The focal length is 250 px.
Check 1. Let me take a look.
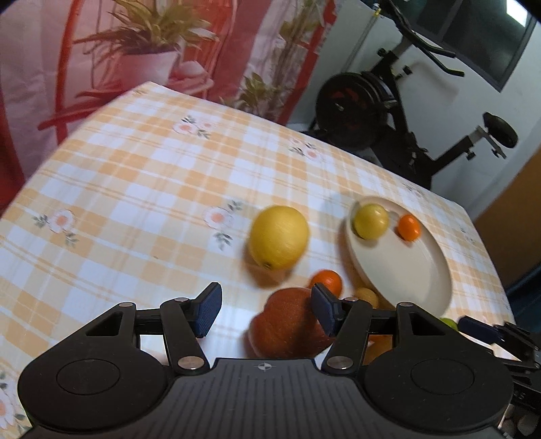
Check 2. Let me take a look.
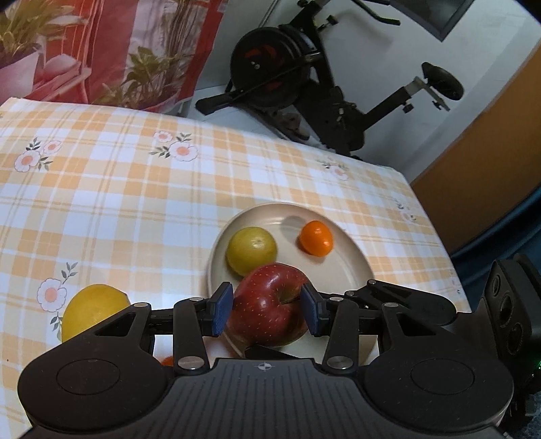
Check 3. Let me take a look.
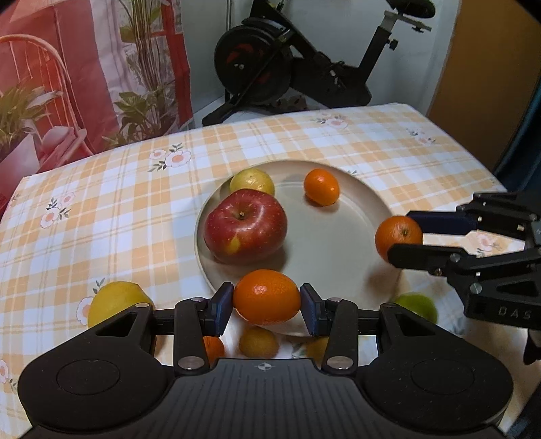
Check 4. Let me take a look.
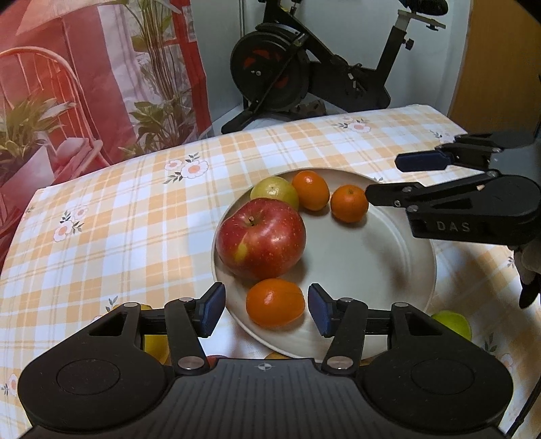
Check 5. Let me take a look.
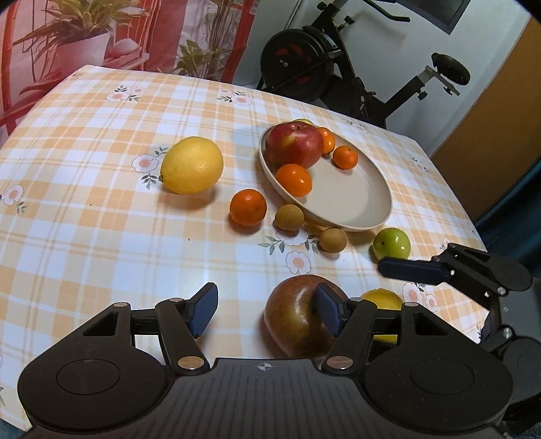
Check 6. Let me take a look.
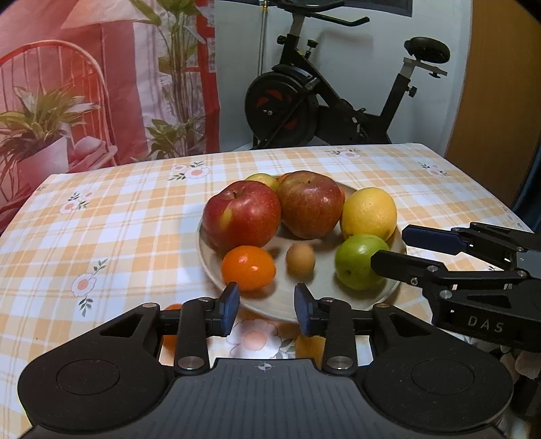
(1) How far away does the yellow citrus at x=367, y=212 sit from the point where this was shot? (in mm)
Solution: about 214 millimetres
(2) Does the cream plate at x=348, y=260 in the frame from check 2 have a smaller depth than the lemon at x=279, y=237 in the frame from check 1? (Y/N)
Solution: N
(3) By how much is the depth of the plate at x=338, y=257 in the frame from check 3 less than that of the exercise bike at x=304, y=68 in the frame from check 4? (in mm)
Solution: 779 millimetres
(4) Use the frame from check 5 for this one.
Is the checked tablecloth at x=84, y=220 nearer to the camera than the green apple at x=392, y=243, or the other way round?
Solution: the checked tablecloth
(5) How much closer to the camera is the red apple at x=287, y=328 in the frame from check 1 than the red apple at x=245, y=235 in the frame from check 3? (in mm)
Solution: 46 millimetres
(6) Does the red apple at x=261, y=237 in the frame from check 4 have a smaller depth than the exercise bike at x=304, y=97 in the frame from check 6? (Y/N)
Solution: Y
